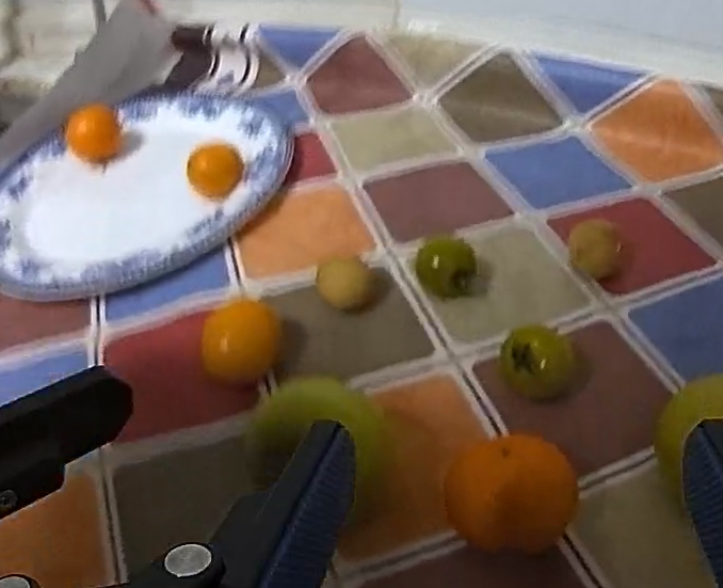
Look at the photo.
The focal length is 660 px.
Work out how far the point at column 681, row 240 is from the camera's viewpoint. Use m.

Roughly 0.310 metres

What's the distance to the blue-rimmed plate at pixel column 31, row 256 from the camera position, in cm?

Roughly 35.0 centimetres

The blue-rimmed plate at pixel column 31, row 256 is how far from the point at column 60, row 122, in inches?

Roughly 6.0 inches

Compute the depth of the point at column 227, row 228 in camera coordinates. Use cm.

Roughly 33.5 centimetres

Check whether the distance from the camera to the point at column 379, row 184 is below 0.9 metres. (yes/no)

Yes

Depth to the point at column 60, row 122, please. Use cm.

Roughly 45.4 centimetres

